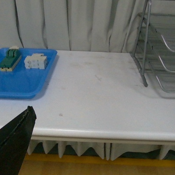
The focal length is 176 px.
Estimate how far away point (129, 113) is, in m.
0.474
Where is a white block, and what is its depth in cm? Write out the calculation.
Pixel: (36, 61)
Edges: (24, 60), (47, 61)
Apparent size = sqrt((47 - 24)^2 + (61 - 60)^2) = 23 px
Physical size ≈ 8.3 cm
Depth = focal length * physical size / apparent size = 176 * 8.3 / 23 = 63.5 cm
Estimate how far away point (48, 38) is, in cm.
77.1
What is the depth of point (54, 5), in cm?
68.2
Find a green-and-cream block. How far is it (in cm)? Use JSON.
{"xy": [10, 59], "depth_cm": 64.8}
